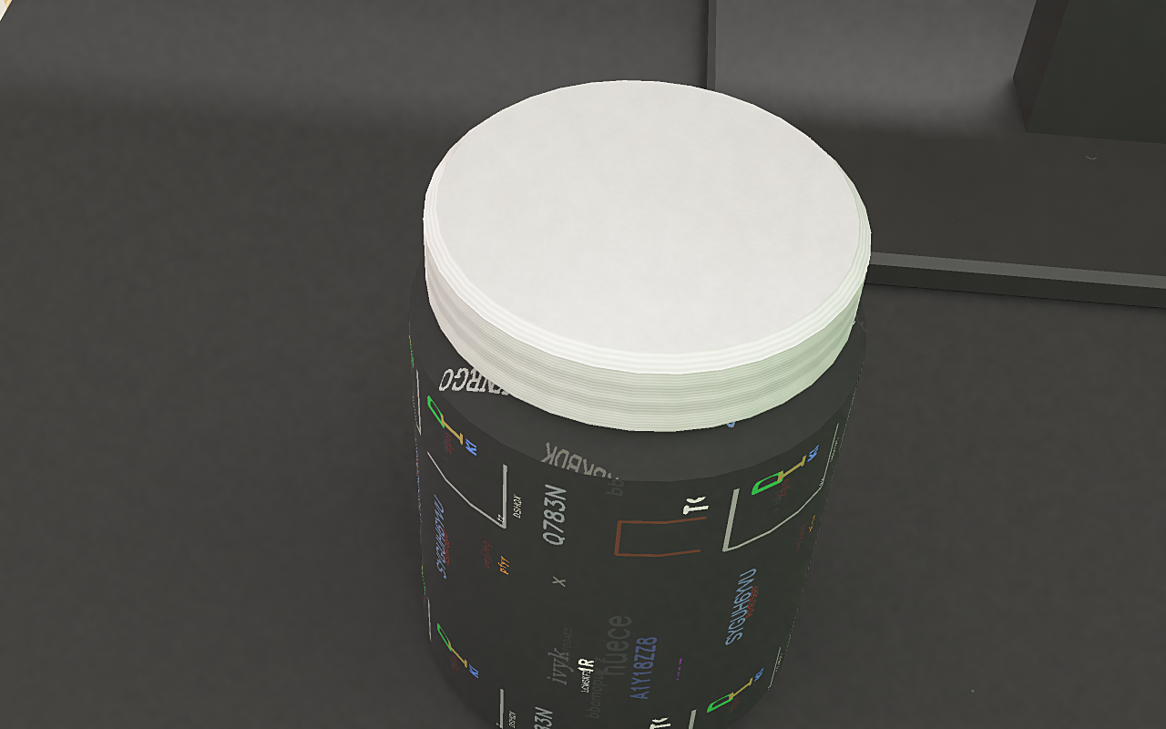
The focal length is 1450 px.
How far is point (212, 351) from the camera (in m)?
0.321
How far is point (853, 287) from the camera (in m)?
0.197
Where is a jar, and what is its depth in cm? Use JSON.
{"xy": [629, 401], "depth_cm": 18.8}
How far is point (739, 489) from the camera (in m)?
0.201
